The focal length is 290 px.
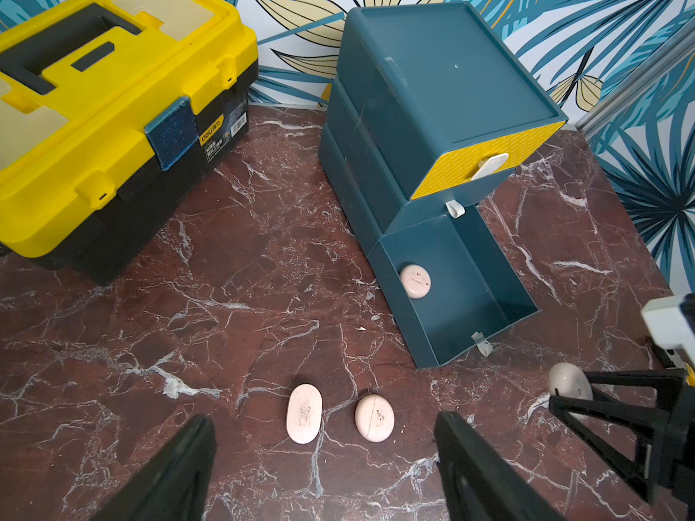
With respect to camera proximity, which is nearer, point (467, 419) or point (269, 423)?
point (269, 423)

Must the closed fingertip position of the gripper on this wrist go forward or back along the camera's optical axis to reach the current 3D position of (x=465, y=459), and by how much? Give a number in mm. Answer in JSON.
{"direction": "back", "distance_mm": 17}

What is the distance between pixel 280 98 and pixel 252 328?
42.8 cm

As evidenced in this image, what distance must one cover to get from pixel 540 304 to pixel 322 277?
0.38 m

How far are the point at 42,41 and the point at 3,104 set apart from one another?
0.280 ft

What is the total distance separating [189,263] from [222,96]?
0.22 m

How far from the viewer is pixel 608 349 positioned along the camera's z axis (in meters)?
0.53

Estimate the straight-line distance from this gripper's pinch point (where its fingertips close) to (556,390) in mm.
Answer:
295

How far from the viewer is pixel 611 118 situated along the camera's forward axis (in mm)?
764

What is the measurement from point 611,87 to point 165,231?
990 millimetres

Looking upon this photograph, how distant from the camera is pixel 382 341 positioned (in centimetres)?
42.6

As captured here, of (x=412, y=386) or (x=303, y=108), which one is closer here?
(x=412, y=386)

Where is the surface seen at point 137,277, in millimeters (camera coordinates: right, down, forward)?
(-282, 22, 369)

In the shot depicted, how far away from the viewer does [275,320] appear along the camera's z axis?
39.6 centimetres

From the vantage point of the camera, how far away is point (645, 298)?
59.5 centimetres

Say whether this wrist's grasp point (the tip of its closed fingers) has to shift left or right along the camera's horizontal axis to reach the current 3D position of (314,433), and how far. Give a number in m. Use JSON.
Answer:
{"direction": "left", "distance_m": 0.032}

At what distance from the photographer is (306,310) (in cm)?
41.4

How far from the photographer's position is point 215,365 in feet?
1.17

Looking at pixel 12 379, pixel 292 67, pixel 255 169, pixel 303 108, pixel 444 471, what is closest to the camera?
pixel 444 471

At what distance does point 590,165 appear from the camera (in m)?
0.72

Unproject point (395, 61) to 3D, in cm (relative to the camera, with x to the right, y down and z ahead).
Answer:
(4.9, -19.7, 31.1)

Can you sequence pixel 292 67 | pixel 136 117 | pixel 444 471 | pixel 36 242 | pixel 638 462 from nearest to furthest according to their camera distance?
pixel 444 471 < pixel 36 242 < pixel 638 462 < pixel 136 117 < pixel 292 67

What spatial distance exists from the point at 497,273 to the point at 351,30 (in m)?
0.38

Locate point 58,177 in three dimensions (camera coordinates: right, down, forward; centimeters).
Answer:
(-24.7, -6.6, 22.8)

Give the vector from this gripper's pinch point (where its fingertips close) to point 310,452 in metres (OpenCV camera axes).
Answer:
(-0.038, 0.166, 0.253)

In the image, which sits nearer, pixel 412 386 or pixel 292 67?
pixel 412 386

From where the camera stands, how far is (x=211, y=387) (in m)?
0.34
